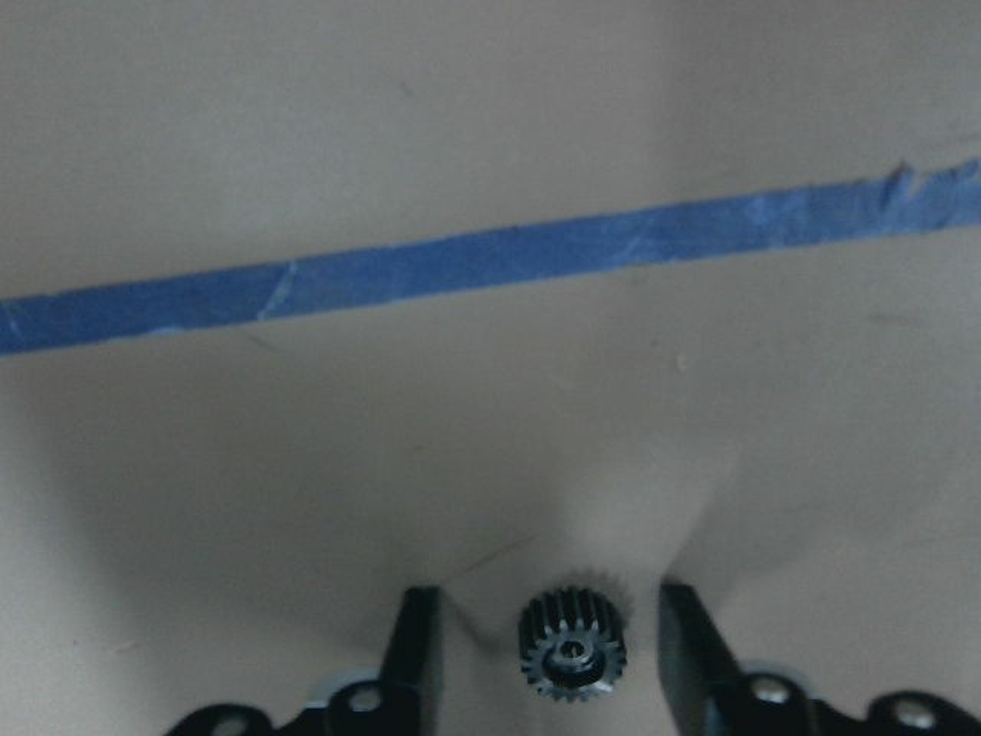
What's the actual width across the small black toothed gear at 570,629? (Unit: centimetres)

Roughly 2.1cm

